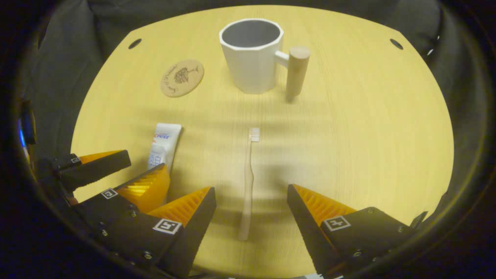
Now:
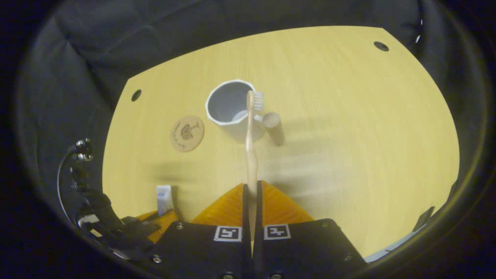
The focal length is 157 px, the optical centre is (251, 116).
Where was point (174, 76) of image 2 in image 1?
[181, 28]
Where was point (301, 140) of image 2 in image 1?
[313, 100]
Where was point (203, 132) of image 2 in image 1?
[201, 77]
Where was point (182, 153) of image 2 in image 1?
[171, 98]
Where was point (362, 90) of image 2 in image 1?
[376, 70]
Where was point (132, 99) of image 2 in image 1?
[130, 47]
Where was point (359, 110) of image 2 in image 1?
[372, 86]
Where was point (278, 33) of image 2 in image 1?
[299, 8]
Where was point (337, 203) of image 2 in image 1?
[346, 179]
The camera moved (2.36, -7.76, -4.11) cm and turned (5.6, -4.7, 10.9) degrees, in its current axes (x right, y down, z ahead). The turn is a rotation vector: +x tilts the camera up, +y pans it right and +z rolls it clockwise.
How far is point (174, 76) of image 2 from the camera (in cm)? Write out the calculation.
Same point in image 1: (181, 28)
Lens distortion: too large to triangulate
Depth by eye ≈ 46.8 cm
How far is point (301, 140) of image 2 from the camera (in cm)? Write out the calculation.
Same point in image 1: (313, 100)
Lens distortion: too large to triangulate
Depth by eye ≈ 27.4 cm
